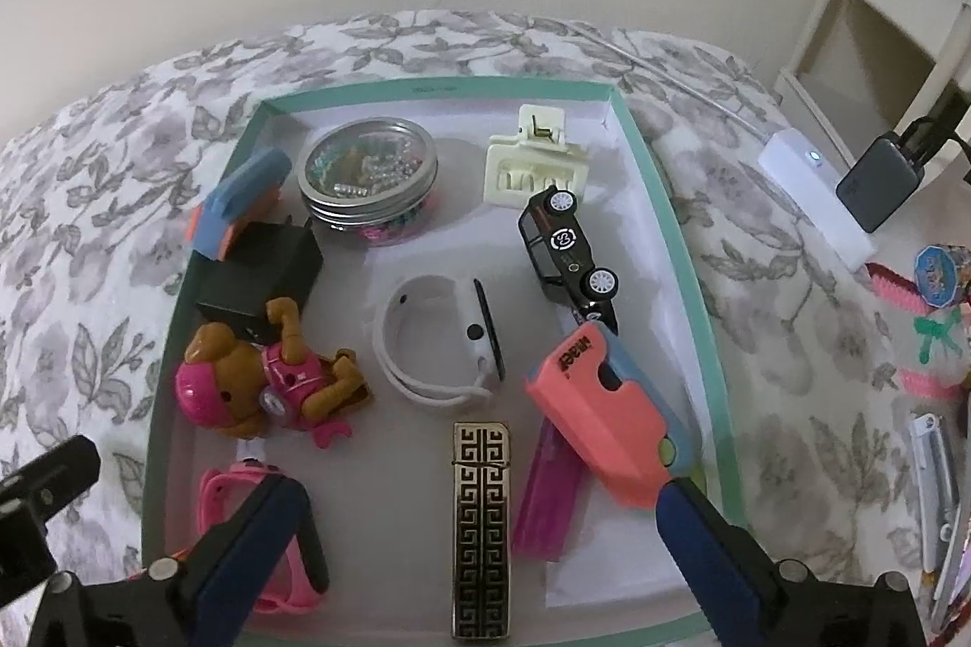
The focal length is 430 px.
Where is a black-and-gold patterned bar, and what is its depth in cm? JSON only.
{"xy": [481, 531], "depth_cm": 14.1}
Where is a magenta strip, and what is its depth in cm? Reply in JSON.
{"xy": [548, 510], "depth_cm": 15.2}
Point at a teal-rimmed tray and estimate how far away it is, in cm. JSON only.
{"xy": [692, 285], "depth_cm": 17.4}
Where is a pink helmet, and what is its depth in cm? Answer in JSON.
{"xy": [200, 396], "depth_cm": 13.8}
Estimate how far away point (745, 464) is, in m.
0.168
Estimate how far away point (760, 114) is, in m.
0.289
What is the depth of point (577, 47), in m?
0.305
